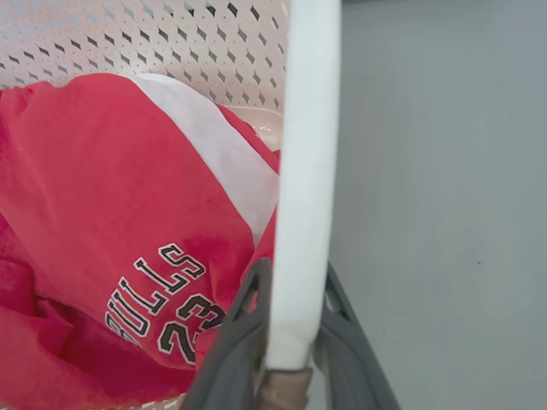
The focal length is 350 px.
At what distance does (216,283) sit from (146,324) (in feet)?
0.112

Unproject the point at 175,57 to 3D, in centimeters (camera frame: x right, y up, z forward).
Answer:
(-6.2, 9.3, 22.8)

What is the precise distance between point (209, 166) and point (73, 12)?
5.51 inches

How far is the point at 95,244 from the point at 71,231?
0.63 inches

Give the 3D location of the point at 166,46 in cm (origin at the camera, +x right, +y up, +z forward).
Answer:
(-6.7, 9.8, 22.5)

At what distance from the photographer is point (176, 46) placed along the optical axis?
224 millimetres

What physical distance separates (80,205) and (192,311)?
0.078 meters

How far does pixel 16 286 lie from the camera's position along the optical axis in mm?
179

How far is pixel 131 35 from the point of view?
0.738 ft

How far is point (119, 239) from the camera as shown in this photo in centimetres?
15.6

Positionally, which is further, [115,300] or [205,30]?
[205,30]

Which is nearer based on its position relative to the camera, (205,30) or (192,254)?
(192,254)

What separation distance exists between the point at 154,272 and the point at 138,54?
0.157 meters

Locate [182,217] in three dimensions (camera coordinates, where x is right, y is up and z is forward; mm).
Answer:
(-39, -6, 152)

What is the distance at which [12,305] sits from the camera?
0.174 m

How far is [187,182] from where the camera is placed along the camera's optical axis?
0.517 ft

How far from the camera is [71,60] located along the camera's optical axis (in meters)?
0.231

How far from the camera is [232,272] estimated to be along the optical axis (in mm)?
138

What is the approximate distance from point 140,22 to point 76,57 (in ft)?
0.166

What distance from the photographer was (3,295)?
6.94 inches
